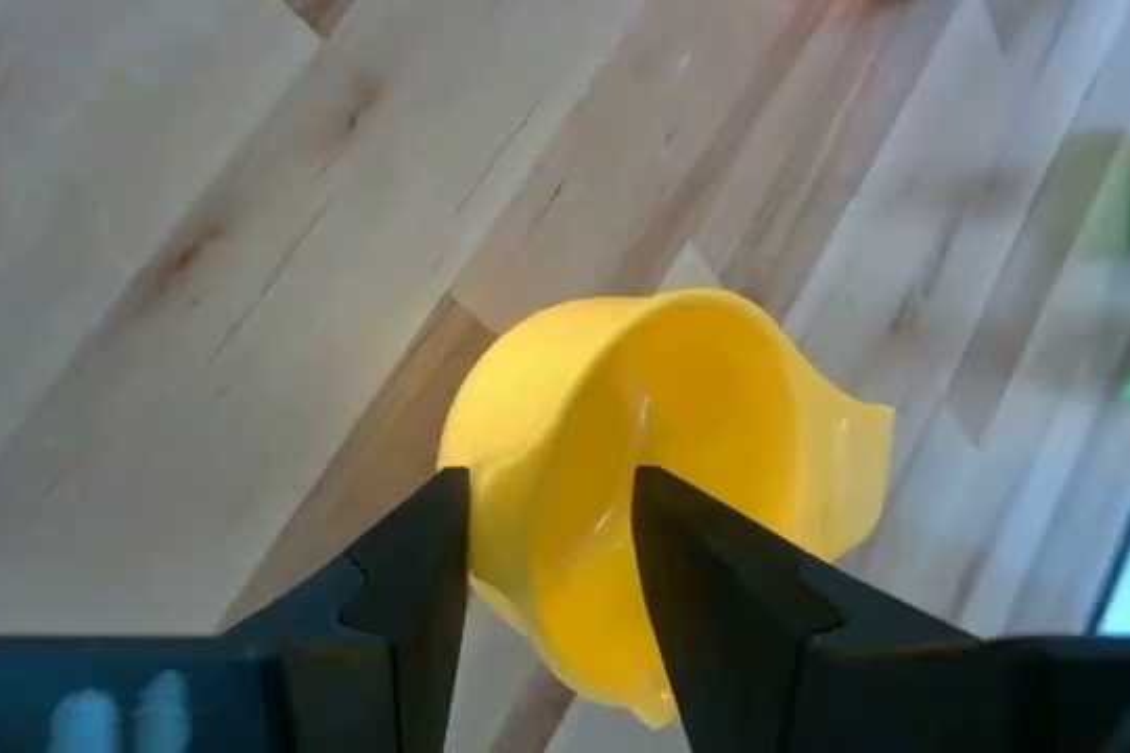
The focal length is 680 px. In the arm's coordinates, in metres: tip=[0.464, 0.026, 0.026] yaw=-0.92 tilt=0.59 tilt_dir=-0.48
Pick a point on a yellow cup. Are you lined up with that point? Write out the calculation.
Yellow cup: at (626, 383)
Where the gripper would land: (460, 460)
Gap right in the picture ~ 0.029 m
Gap up in the picture ~ 0.016 m
Picture right, in the arm's axes = (cos(yaw), sin(yaw)) = (cos(-0.92), sin(-0.92)) = (0.606, -0.796)
Picture up, in the arm's axes = (-sin(yaw), cos(yaw)) = (0.796, 0.606)
Move = gap right * picture right + gap up * picture up = 0.029 * (0.606, -0.796) + 0.016 * (0.796, 0.606) = (0.030, -0.013) m
Goal = tip + move = (0.464, 0.026) + (0.030, -0.013) = (0.494, 0.013) m
Distance to move = sqrt(0.030**2 + (-0.013)**2) = 0.033 m
Lined up (within 0.02 m)? 0.033 >= 0.02, so no
